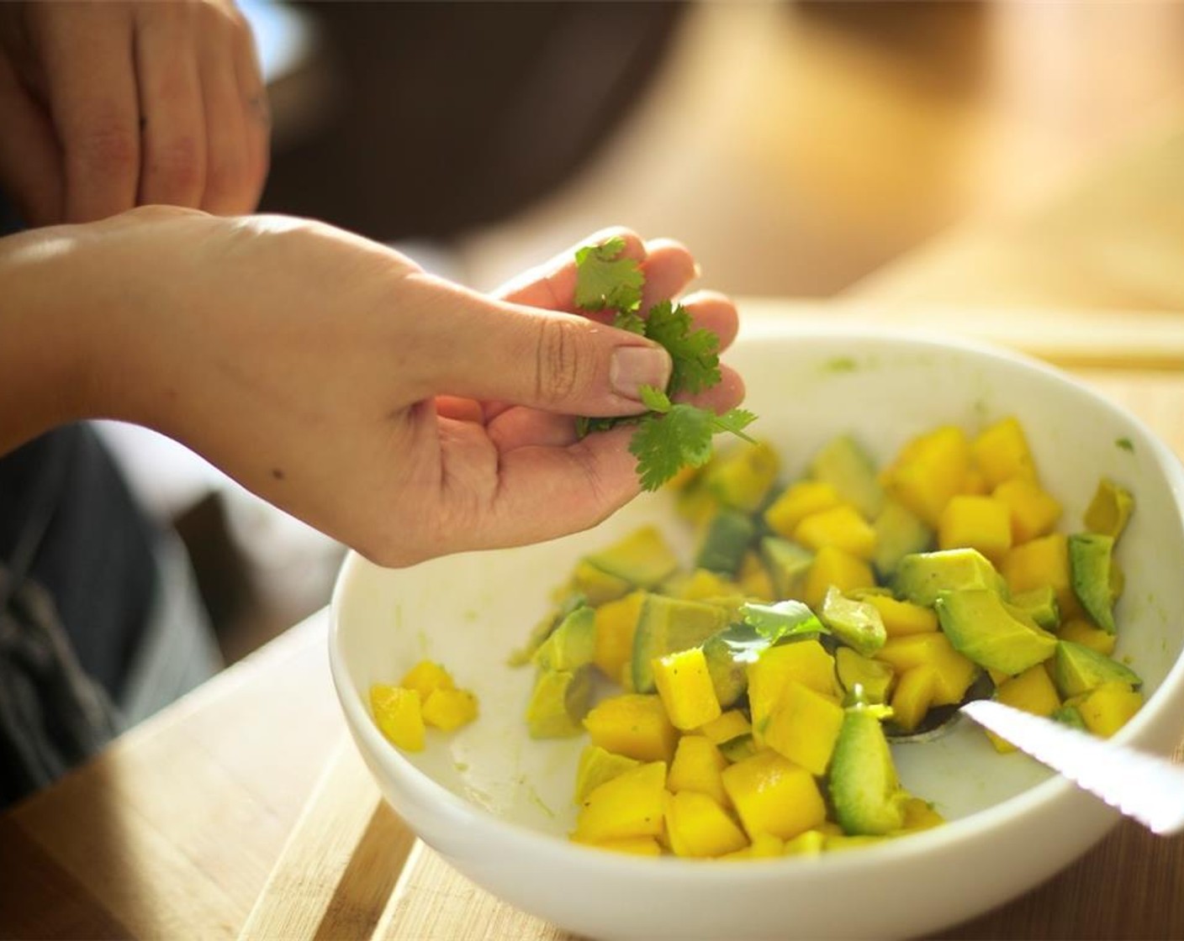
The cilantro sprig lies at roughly 19 inches from the camera.
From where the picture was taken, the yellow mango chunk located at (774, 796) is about 17 inches away.
